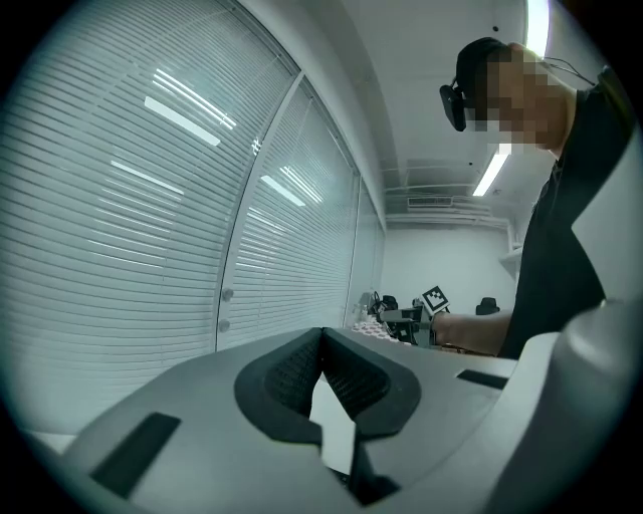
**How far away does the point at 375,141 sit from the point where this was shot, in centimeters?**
251.9 cm

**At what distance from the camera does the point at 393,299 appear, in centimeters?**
346.4 cm

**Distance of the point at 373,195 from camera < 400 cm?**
yes

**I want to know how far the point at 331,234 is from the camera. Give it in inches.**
43.6 in

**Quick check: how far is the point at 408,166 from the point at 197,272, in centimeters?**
408.0 cm

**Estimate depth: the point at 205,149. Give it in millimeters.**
332 mm

